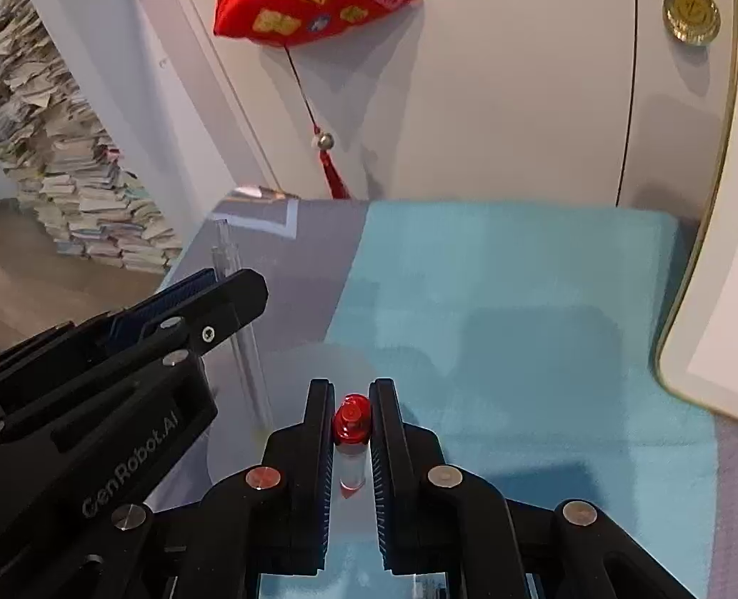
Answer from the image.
viewer distance to the spot at [669, 420] (inches): 7.8
the spot at [454, 0] distance from viewpoint (inches): 14.6
depth at the spot at [487, 34] (inches): 15.4
depth margin the spot at [13, 211] over the spot at [229, 323] (inches): 70.8
